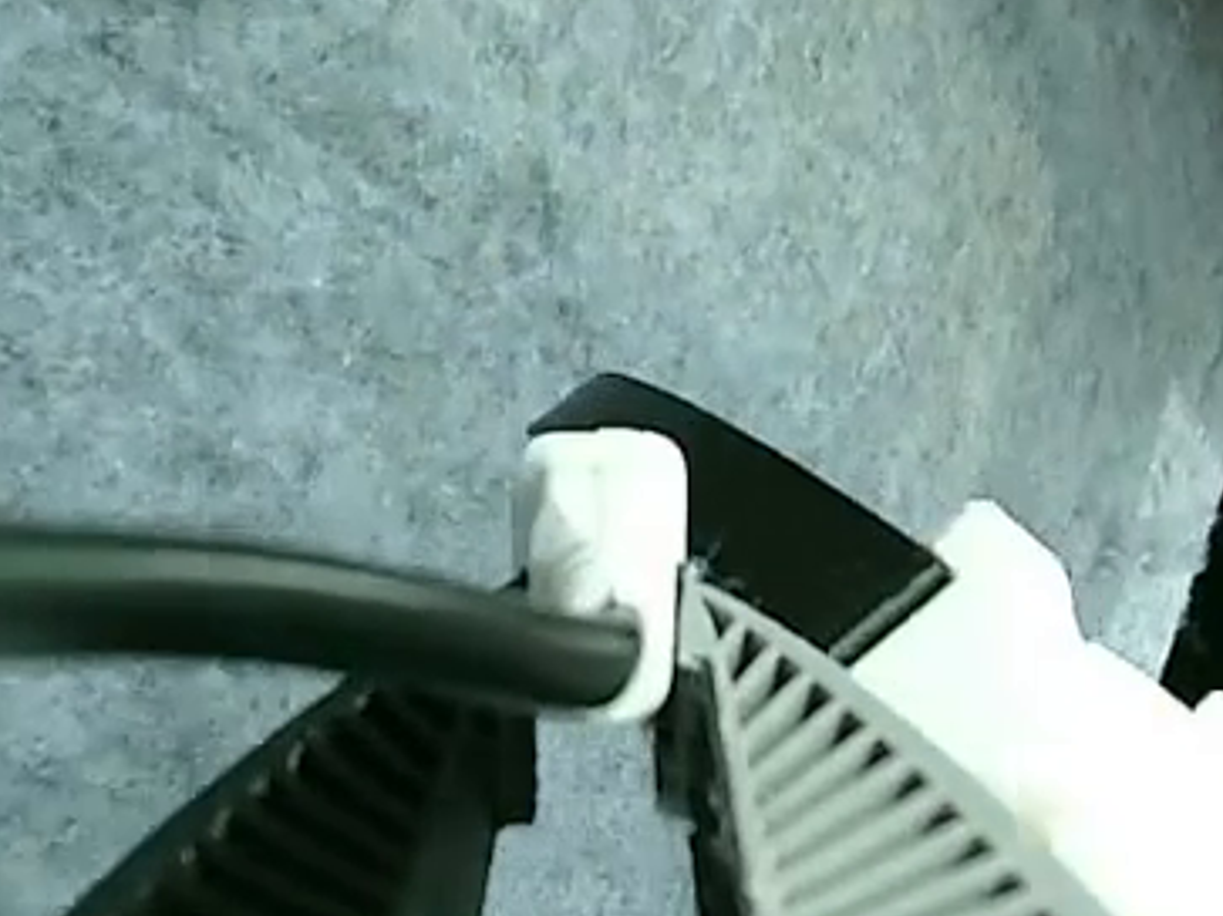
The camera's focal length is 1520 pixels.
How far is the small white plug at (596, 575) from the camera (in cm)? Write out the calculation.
Actual size ≈ 1.1 cm
Edges: (527, 575), (675, 575)
Size in pixels = 675 - 527 = 148 px
Depth = focal length × actual size / size in pixels = 1520 × 1.1 / 148 = 11.3 cm
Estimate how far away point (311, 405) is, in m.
0.227
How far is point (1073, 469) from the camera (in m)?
0.505
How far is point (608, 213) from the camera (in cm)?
27.6
